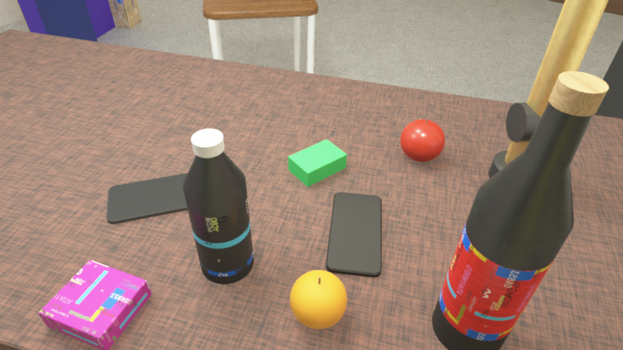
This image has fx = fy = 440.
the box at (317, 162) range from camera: 65.1 centimetres
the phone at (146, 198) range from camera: 61.2 centimetres
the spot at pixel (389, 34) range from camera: 263.6 centimetres
